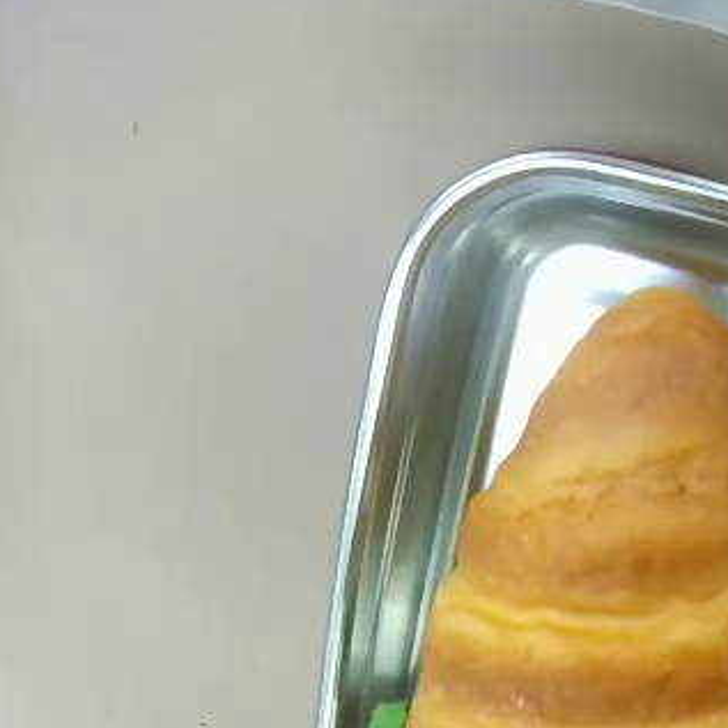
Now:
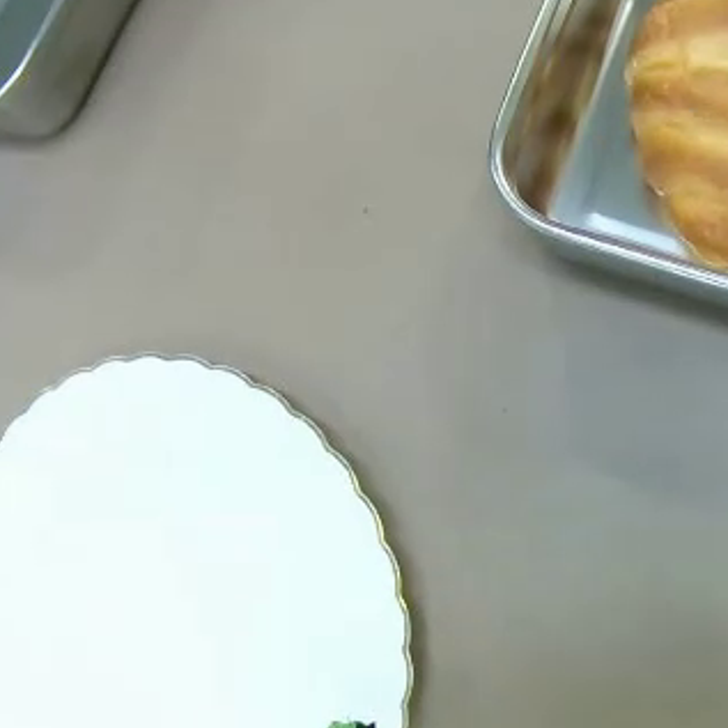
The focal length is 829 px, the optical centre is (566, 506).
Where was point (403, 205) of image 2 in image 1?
[244, 722]
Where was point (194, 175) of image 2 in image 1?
[4, 639]
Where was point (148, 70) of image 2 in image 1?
out of view
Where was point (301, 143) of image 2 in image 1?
[102, 624]
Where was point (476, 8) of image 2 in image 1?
[258, 426]
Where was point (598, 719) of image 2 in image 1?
out of view
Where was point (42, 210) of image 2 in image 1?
out of view
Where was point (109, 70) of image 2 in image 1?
out of view
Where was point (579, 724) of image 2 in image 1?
out of view
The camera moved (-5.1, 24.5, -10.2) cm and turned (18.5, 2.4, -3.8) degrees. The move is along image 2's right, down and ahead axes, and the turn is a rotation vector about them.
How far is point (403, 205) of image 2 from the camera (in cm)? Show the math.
Match in image 1: (244, 722)
Lens distortion: too large to triangulate
Depth ≈ 30.0 cm
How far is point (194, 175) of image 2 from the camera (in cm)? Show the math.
Match in image 1: (4, 639)
Lens distortion: too large to triangulate
Depth ≈ 30.7 cm
